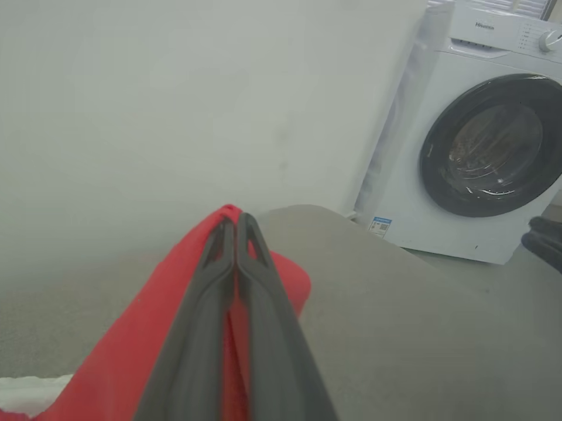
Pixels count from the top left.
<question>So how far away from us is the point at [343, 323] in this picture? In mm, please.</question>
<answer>361 mm</answer>
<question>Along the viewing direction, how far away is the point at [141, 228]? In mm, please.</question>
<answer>607 mm</answer>
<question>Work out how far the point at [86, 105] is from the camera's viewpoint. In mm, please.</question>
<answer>424 mm</answer>
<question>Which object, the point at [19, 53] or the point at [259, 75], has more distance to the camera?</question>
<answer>the point at [259, 75]</answer>
